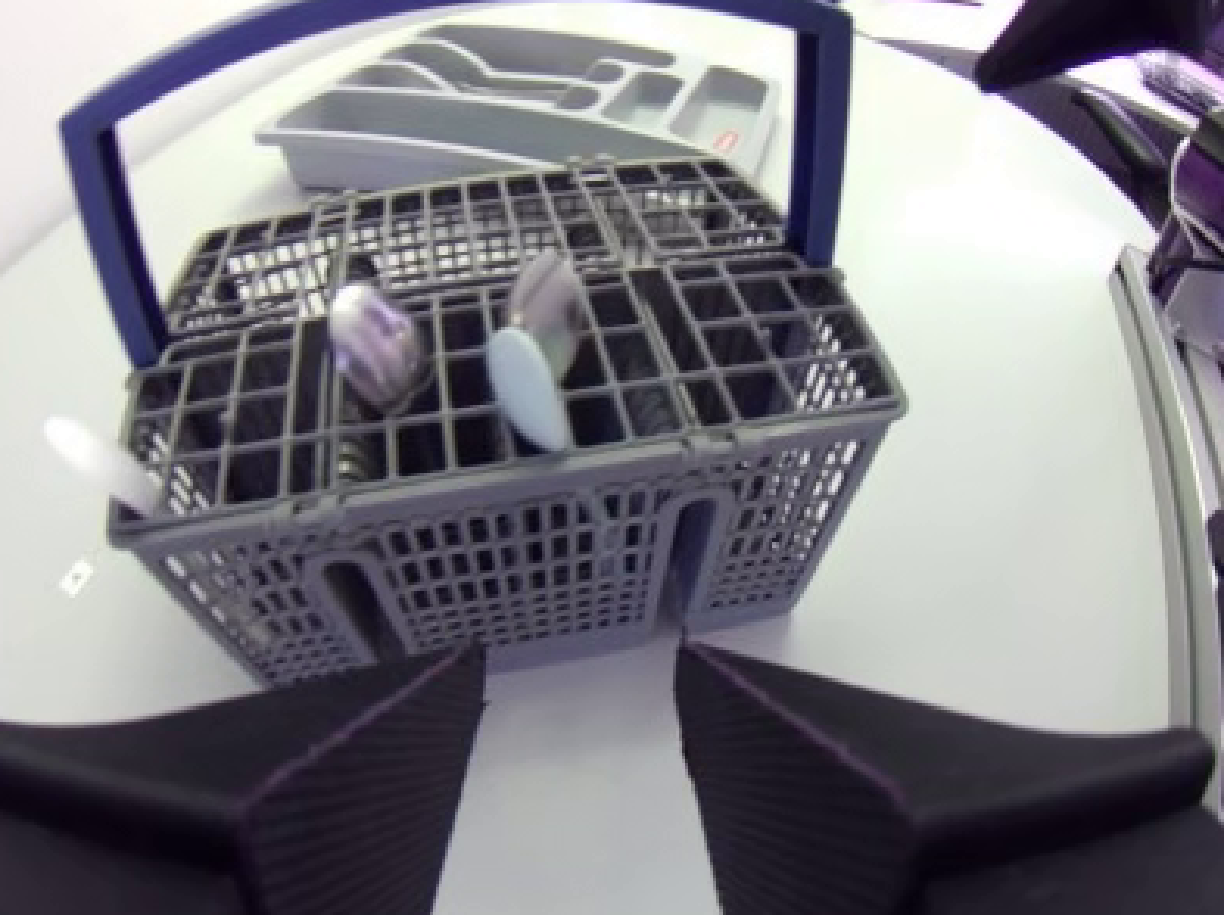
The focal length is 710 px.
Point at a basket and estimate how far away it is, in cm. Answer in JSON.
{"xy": [362, 539], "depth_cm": 17.6}
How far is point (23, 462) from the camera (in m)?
0.322
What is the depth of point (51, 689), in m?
0.241
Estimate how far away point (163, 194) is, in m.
0.512
